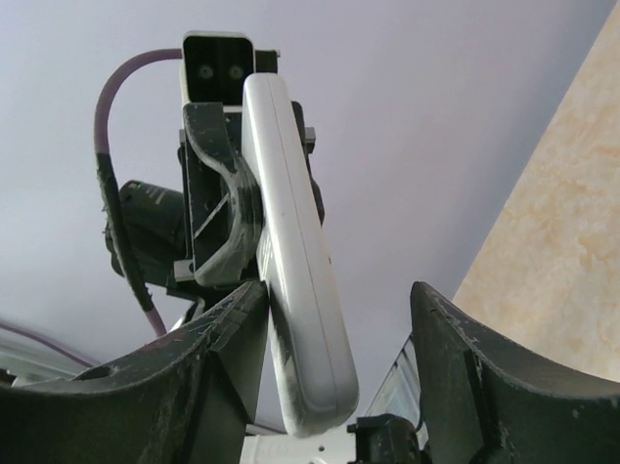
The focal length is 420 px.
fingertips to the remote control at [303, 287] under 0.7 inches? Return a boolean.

False

